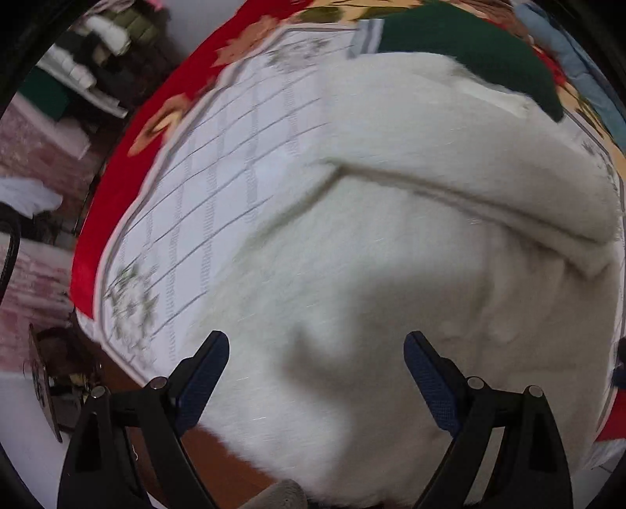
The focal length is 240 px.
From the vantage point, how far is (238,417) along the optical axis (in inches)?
7.27

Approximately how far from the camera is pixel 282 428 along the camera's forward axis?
0.572ft

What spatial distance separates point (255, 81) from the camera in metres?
0.294

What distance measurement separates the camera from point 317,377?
7.13 inches

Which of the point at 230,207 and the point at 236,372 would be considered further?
the point at 230,207

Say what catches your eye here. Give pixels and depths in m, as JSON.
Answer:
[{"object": "checked cloth", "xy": [243, 165], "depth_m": 0.254}]

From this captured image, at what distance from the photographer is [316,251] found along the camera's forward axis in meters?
0.204

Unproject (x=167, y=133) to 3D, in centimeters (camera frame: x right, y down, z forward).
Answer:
(-25.2, -22.8, 30.9)

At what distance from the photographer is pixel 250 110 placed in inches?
10.93

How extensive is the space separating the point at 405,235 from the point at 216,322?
0.619ft

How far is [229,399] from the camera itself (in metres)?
0.188

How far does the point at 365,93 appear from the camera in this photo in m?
0.229

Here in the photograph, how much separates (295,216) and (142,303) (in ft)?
0.730

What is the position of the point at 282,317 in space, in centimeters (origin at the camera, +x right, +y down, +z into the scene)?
(-2.6, 4.3, 19.4)

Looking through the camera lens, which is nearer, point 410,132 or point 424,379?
point 424,379

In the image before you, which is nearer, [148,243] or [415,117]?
[415,117]

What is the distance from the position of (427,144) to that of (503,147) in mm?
98

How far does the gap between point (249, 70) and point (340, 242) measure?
14.44 inches
